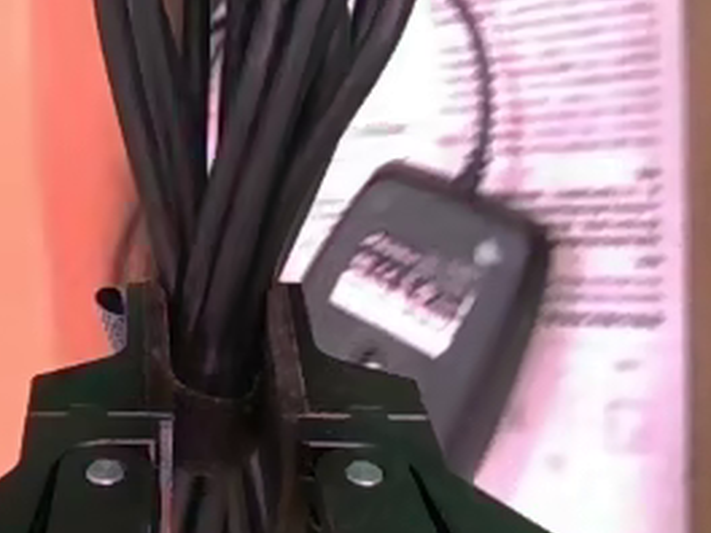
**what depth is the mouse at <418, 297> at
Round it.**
28 cm

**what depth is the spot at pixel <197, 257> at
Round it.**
15 cm

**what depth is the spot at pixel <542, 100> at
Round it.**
28 cm

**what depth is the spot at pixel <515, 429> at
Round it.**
29 cm

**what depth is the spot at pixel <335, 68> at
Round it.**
15 cm

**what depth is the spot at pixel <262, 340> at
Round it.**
16 cm

